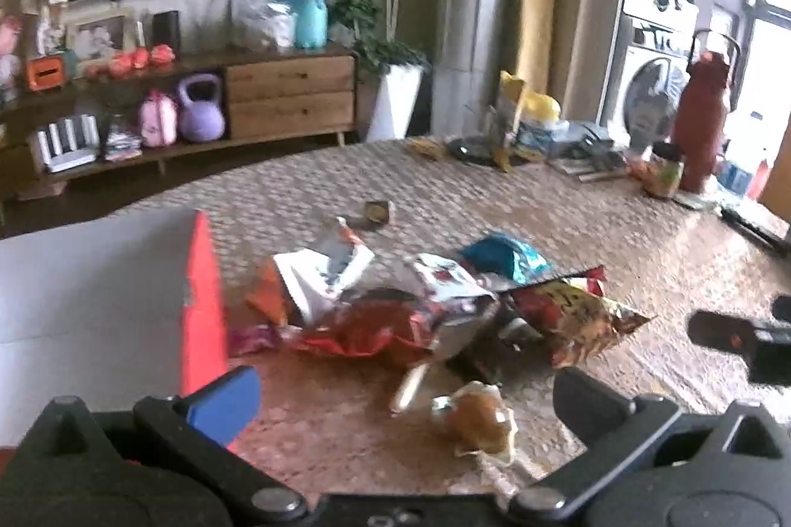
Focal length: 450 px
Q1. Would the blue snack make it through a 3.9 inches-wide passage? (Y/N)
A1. Y

